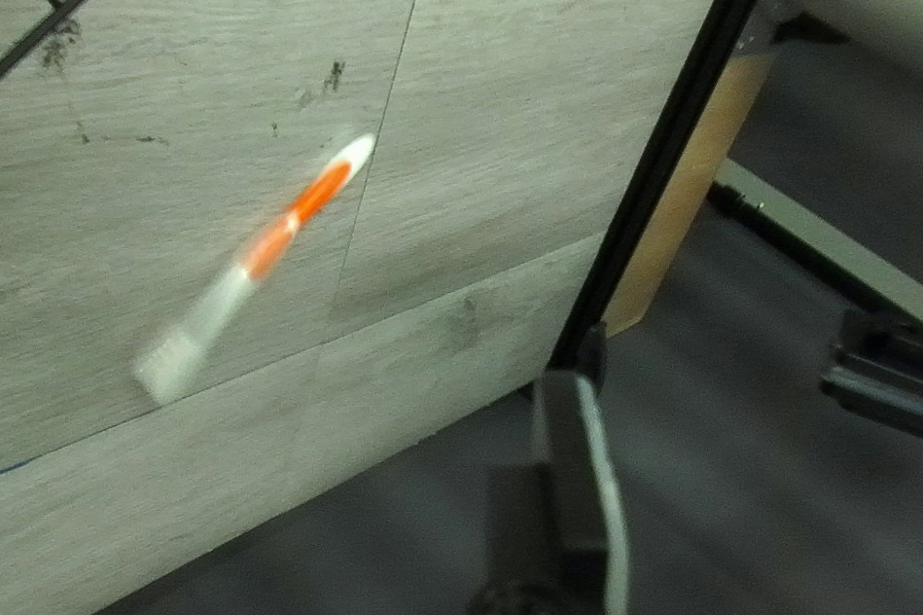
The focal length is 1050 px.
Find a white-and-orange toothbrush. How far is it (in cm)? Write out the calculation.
Position in the image: (171, 363)
Edges: (146, 391), (371, 153)
Size in pixels = √((371 − 146)² + (391 − 153)²) = 328 px
True size ≈ 16.1 cm
Distance = focal length × true size / size in pixels = 1050 × 16.1 / 328 = 51.5 cm
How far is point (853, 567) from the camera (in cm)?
87.1
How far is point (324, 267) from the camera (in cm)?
55.9
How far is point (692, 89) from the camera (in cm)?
72.9
